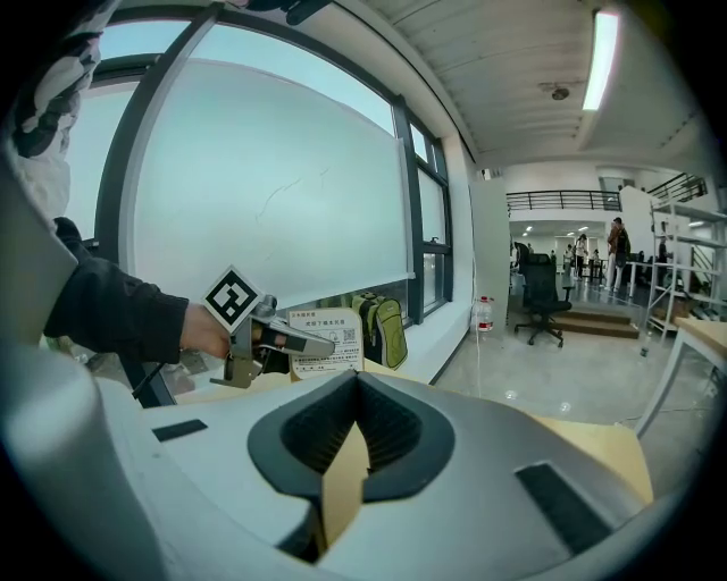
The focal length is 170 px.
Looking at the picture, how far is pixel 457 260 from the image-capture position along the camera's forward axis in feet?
6.204

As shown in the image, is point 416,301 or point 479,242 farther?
point 479,242

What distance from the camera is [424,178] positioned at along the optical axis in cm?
148.7

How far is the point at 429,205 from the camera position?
159.4 centimetres

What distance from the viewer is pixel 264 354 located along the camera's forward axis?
0.703ft

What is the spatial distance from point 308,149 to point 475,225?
1867 millimetres

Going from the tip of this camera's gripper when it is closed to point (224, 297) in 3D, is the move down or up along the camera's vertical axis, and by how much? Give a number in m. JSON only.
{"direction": "up", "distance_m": 0.042}

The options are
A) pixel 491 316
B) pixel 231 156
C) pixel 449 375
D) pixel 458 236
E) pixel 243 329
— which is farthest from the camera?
pixel 458 236

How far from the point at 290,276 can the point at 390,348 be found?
56.6cm

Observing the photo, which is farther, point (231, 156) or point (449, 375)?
point (449, 375)

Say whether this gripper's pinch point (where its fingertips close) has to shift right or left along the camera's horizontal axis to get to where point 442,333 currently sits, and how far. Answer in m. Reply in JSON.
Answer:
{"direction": "right", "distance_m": 0.631}

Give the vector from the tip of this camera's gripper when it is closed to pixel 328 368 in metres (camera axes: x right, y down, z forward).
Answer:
(-0.038, 0.064, 0.130)

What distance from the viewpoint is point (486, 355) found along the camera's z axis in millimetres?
1383

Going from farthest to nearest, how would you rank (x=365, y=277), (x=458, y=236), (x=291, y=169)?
1. (x=458, y=236)
2. (x=365, y=277)
3. (x=291, y=169)

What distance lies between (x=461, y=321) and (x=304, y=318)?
173.6cm

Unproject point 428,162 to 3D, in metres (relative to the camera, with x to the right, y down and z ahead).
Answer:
(0.828, -1.512, 1.700)

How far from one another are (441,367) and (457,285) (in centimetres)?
112.0

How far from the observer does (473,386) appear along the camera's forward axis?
41.57 inches

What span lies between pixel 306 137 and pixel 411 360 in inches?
51.45

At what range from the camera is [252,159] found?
0.543m

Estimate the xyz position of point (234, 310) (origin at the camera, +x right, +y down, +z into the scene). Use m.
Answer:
(-0.153, 0.026, 0.182)

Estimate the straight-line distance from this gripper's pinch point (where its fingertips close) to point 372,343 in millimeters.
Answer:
693

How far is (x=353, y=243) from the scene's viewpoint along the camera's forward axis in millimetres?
965

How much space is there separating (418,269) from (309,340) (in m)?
1.284

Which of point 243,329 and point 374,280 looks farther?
point 374,280

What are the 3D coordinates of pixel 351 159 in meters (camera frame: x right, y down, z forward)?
(-0.049, -0.789, 0.898)

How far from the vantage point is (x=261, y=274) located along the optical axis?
0.636 m
